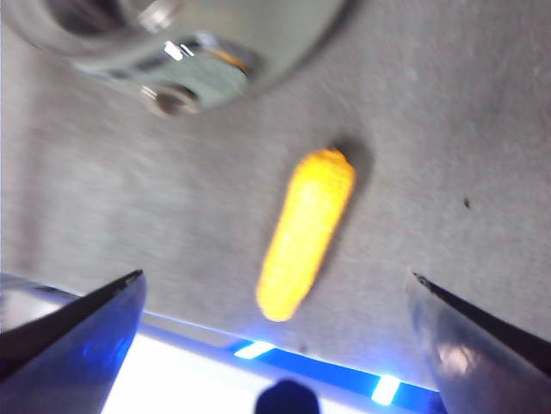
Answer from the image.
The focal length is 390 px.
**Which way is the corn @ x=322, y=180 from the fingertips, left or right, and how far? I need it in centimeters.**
Right 2.7 centimeters

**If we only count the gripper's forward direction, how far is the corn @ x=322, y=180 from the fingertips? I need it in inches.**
Approx. 5.2 inches

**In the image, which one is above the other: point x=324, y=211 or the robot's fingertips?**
Point x=324, y=211

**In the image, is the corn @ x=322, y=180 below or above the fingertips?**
Above

